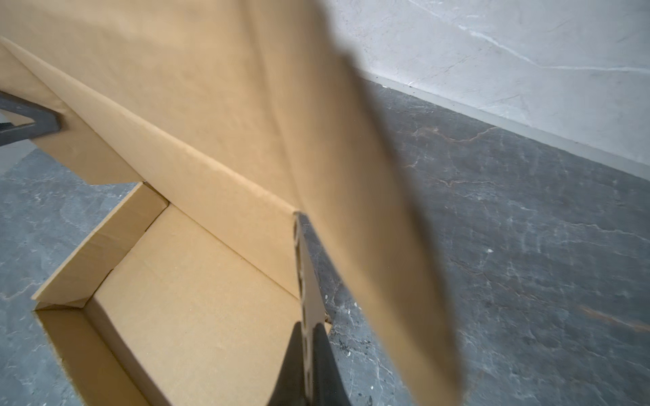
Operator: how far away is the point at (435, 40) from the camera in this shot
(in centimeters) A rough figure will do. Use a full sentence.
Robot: The z-distance from the camera to the point at (435, 40) is 31 cm.
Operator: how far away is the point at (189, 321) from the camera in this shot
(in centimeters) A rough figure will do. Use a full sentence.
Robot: The z-distance from the camera to the point at (189, 321) is 26 cm.
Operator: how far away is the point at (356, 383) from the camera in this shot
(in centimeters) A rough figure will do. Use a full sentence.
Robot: The z-distance from the camera to the point at (356, 383) is 21 cm.
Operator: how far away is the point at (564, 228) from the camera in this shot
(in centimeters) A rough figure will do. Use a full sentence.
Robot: The z-distance from the camera to the point at (564, 228) is 24 cm.
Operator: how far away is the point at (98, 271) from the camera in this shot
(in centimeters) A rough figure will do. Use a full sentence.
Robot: The z-distance from the camera to the point at (98, 271) is 28 cm.
